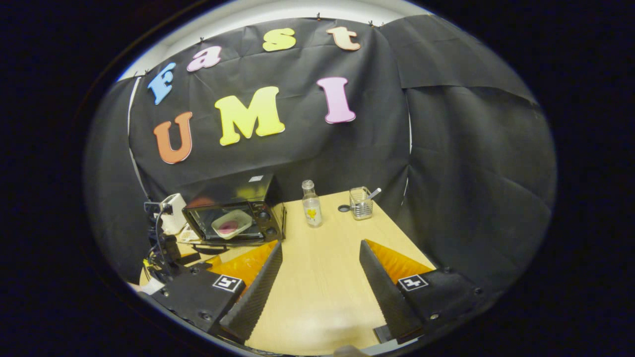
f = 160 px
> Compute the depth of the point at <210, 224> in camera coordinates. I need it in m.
0.508 m
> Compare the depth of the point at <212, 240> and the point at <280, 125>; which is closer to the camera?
the point at <212, 240>
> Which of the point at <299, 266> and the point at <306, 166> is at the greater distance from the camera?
the point at <306, 166>
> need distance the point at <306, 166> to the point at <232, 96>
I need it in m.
0.581 m
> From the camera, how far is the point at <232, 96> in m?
0.607 m
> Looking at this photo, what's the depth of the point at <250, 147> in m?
0.711 m
